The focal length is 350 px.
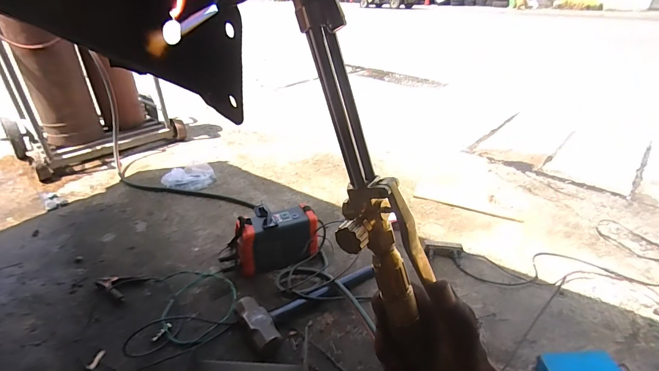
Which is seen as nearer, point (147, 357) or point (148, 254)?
point (147, 357)

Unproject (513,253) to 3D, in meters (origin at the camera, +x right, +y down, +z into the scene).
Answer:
(0.640, 0.237, 1.206)

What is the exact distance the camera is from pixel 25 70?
1461 mm

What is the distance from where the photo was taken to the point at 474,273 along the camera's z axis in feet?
3.535

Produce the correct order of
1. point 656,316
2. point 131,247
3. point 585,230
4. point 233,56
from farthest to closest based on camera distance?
point 585,230
point 131,247
point 656,316
point 233,56

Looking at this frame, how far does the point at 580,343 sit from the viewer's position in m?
0.845

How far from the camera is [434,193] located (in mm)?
1688

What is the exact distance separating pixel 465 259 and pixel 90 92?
1.872 meters

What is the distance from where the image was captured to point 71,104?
1642 mm

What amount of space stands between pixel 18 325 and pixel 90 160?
990 millimetres

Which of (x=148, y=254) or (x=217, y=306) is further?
(x=148, y=254)

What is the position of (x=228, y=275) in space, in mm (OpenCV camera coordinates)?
(-300, 266, 1030)

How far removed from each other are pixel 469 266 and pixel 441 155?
117.0 centimetres

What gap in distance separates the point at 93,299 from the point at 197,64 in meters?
0.881

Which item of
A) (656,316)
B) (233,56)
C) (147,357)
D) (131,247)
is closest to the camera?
(233,56)

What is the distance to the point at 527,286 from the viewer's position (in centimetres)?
105.5

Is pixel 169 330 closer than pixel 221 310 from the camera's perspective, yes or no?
Yes

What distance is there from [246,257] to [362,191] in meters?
0.868

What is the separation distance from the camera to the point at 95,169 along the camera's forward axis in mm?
1624

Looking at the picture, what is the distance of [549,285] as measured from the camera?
3.459 ft

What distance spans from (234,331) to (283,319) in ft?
0.430

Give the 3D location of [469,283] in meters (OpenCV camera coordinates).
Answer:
(0.417, 0.293, 1.035)

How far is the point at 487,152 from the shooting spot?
2290 mm
